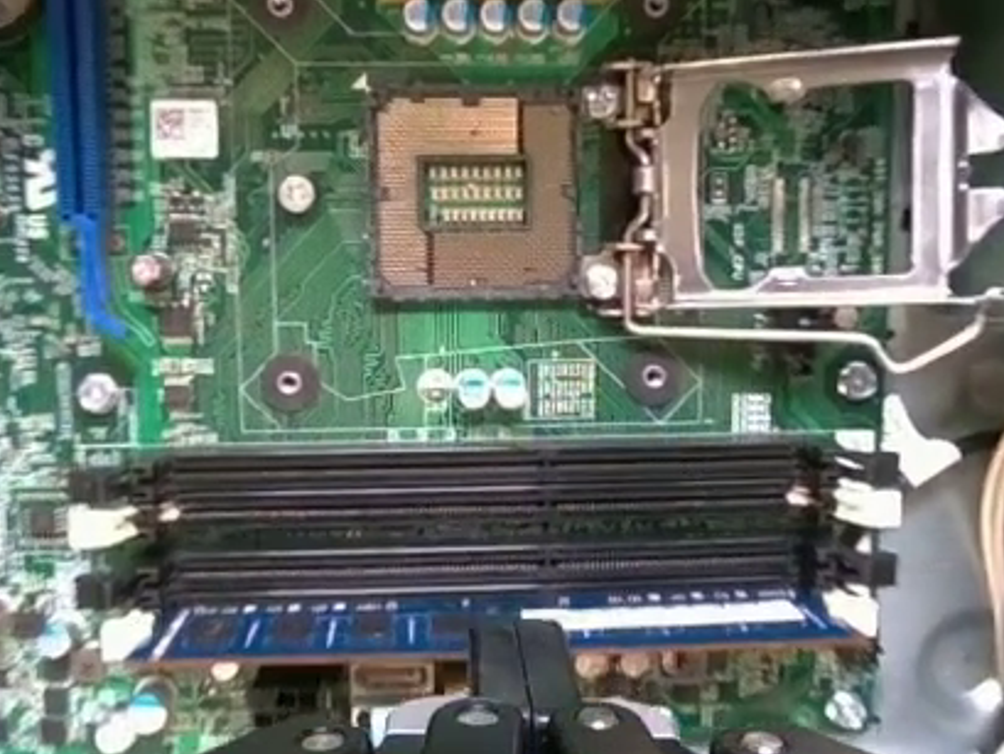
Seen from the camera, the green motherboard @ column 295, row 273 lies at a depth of 19.8 cm.
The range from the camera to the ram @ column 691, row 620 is 18.4 cm.
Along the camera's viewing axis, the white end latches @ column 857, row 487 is 19.2 cm out.
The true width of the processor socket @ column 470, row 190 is 3.9 cm.
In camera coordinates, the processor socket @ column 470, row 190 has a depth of 19.6 cm.
